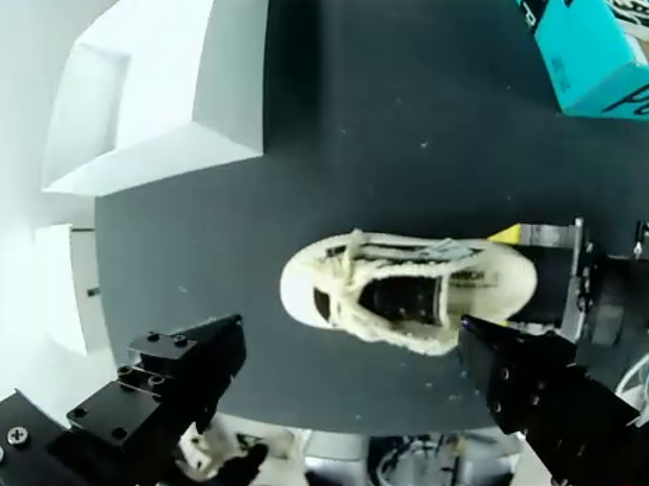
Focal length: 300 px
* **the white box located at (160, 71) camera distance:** 39.6 cm
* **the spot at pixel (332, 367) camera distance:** 34.5 cm
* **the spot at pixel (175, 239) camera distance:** 39.6 cm
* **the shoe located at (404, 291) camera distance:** 25.1 cm
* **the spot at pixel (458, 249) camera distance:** 25.6 cm
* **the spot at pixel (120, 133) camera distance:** 42.6 cm
